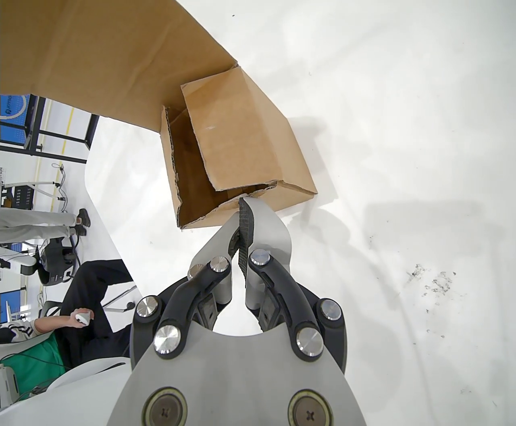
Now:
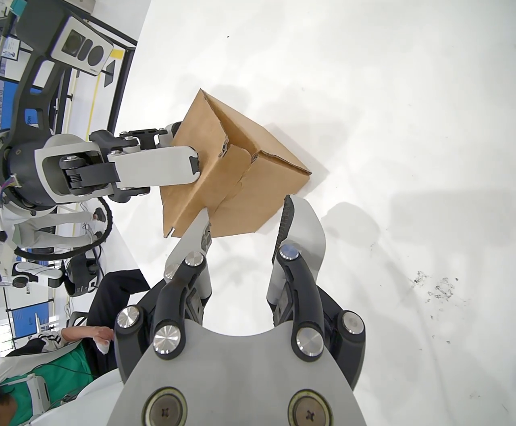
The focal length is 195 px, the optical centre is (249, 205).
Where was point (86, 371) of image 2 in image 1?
[57, 362]
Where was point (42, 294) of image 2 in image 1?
[13, 282]
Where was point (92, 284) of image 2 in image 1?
[68, 273]
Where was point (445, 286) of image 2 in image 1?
[442, 280]
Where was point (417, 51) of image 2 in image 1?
[428, 46]
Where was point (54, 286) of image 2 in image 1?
[27, 273]
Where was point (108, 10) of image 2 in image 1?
out of view
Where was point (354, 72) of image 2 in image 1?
[364, 62]
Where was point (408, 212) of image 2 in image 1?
[410, 205]
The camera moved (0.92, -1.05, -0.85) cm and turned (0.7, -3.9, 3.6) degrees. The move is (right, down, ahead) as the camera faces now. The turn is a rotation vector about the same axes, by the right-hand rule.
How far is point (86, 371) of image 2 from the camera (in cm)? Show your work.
Match in image 1: (57, 362)
Lens distortion: too large to triangulate
Depth: about 78.4 cm
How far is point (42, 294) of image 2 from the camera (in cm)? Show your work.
Match in image 1: (13, 282)
Lens distortion: too large to triangulate
Depth: about 380.3 cm
